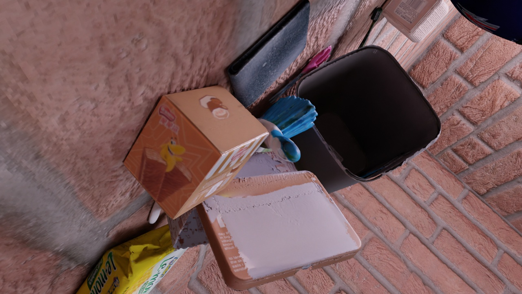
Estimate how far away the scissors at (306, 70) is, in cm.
59.0
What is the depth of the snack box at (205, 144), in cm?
37.5
